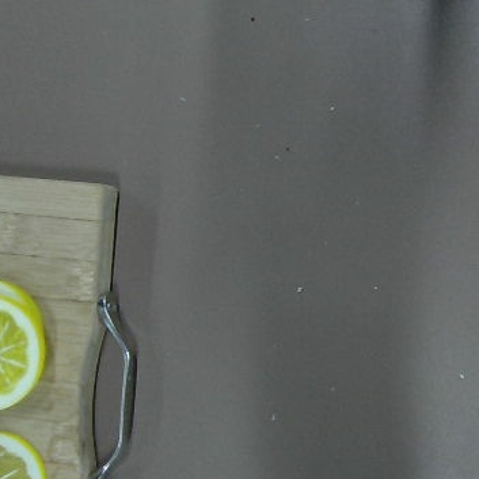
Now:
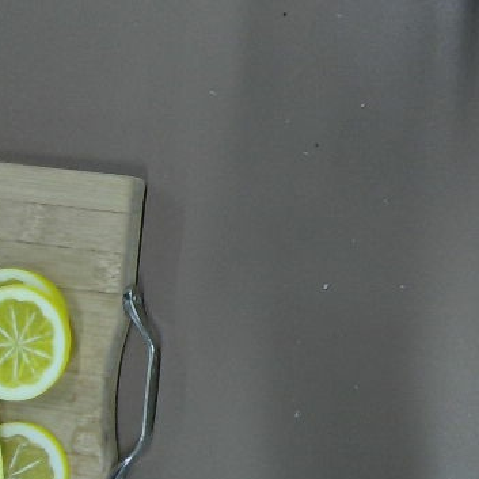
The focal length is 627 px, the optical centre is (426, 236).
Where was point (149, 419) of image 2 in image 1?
[127, 426]
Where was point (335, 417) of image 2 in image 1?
[312, 419]
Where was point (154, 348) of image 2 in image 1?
[129, 354]
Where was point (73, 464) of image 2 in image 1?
[51, 473]
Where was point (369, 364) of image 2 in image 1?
[345, 365]
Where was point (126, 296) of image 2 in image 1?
[100, 304]
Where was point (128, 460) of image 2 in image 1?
[106, 467]
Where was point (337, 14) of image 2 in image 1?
[305, 18]
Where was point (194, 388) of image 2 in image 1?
[171, 394]
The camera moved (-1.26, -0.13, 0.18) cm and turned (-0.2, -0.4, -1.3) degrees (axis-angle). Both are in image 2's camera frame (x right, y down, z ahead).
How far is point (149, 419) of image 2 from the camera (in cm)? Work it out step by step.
In image 1: (127, 426)
Lens distortion: small
With the camera's turn undone = (127, 426) rotated by (0.2, 0.4, 1.3) degrees = (128, 416)
Shift in x = 128 - 149 = -21 px
Pixels from centre = 128 - 426 = -298 px
Depth = (focal length · move right - pixels from centre · move ahead) / shift = (627 · (-1.26) - (-298) · 0.18) / (-21) = (-790.02 - (-53.64)) / (-21) = -736.38 / (-21) = 35.1 cm
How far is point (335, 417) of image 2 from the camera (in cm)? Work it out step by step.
In image 1: (312, 419)
Lens distortion: small
With the camera's turn undone = (312, 419) rotated by (0.2, 0.4, 1.3) degrees = (313, 414)
Shift in x = 313 - 335 = -22 px
Pixels from centre = 313 - 426 = -113 px
Depth = (focal length · move right - pixels from centre · move ahead) / shift = (627 · (-1.26) - (-113) · 0.18) / (-22) = (-790.02 - (-20.34)) / (-22) = -769.68 / (-22) = 35.0 cm
